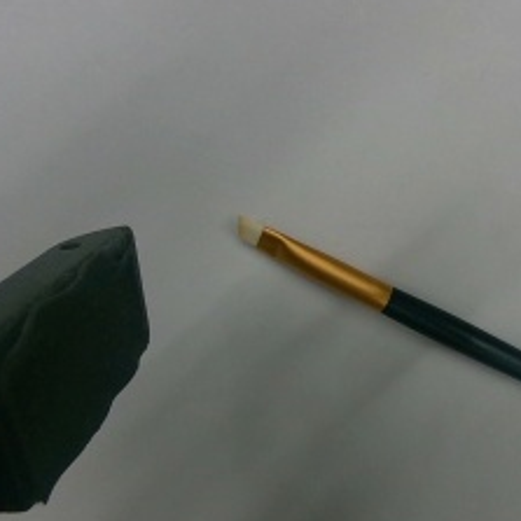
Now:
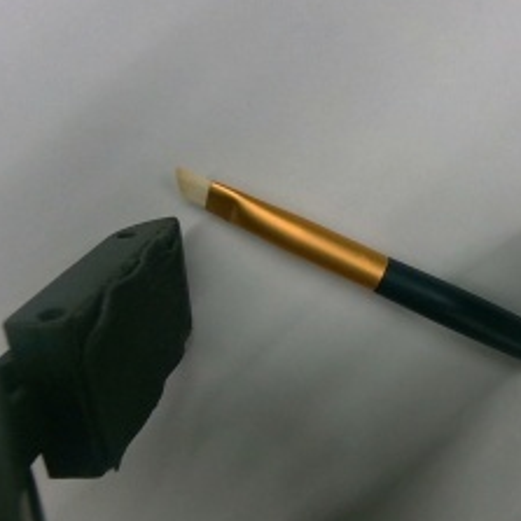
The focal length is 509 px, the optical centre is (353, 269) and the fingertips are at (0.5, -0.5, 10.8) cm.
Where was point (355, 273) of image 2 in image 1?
[366, 297]
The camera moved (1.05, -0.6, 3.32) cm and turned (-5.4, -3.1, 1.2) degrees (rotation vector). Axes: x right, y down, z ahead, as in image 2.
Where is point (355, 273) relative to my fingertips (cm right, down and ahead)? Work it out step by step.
Match in image 1: (366, 297)
Lens distortion: small
With the camera's turn undone = (366, 297) rotated by (5.4, 3.1, -1.2) degrees = (394, 248)
Parallax in x = 394 − 355 = 39 px
Pixels from centre = 394 − 353 = 41 px
Depth = (focal length × move right − pixels from centre × move ahead) ÷ parallax = (509 × 1.05 − 41 × 3.32) ÷ 39 = (534.45 − 136.12) ÷ 39 = 398.33 ÷ 39 = 10.2 cm
Right of the camera = (x − centre x) × depth ÷ focal length = (355 − 353) × 10.2 ÷ 509 = 0.0 cm
Down from the camera = (y − centre y) × depth ÷ focal length = (273 − 269) × 10.2 ÷ 509 = 0.1 cm
From the fingertips = (right, down, depth) − fingertips = (0.0, 0.1, 10.2) − (0.5, -0.5, 10.8) = (-0.5, 0.6, -0.6) cm
Between the fingers? yes
